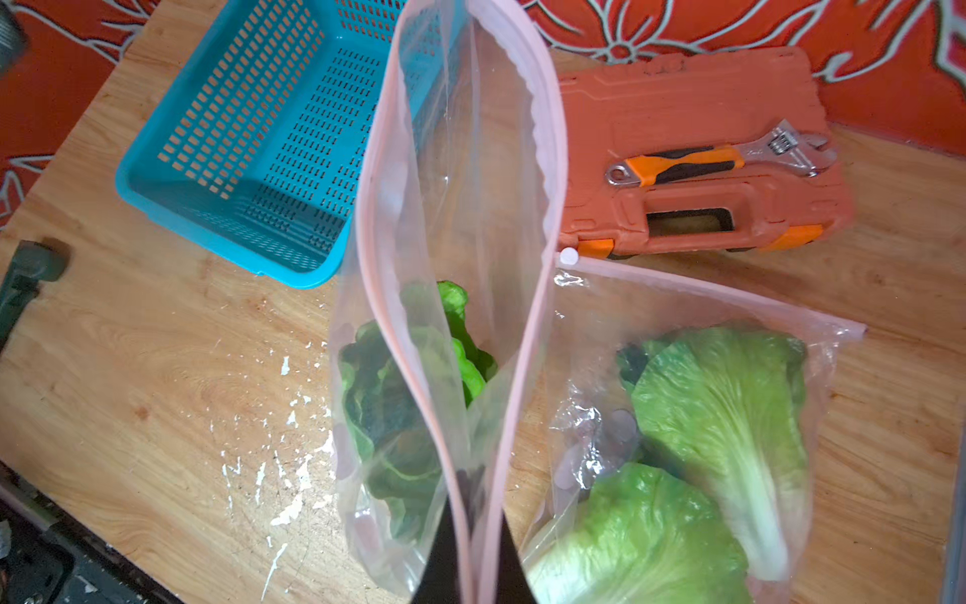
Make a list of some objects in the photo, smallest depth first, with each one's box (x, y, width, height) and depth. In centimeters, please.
1. green lettuce leaf: [527, 463, 225, 141]; 23.2 cm
2. green lettuce leaf: [631, 326, 179, 255]; 25.0 cm
3. orange tool case: [559, 47, 294, 210]; 35.0 cm
4. blue plastic basket: [116, 0, 326, 288]; 43.6 cm

